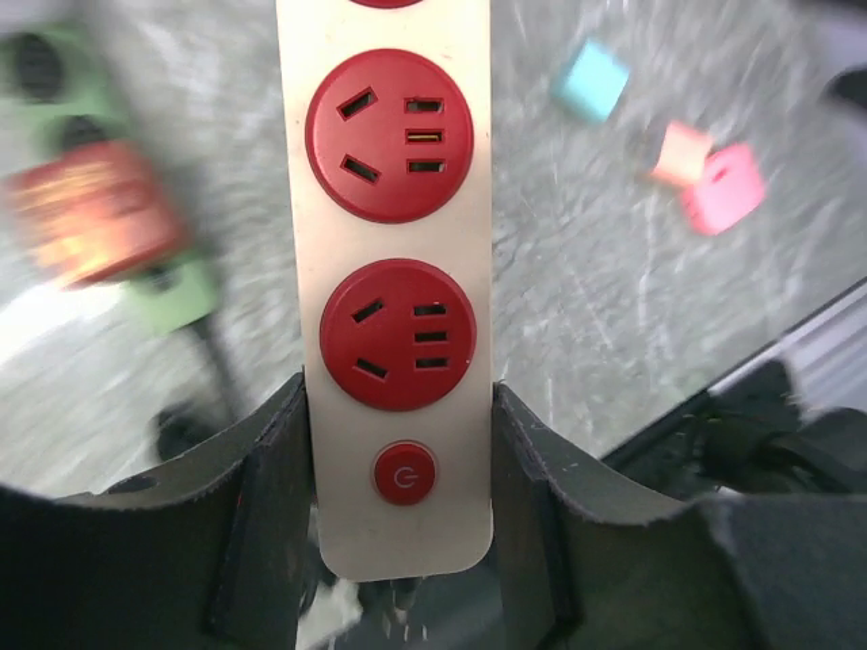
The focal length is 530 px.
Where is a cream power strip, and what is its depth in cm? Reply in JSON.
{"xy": [386, 77], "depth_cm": 10.7}
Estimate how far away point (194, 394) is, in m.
0.350
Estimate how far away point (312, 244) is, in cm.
11.5
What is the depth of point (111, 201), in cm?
24.6
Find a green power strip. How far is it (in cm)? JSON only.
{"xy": [58, 81], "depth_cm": 28.5}
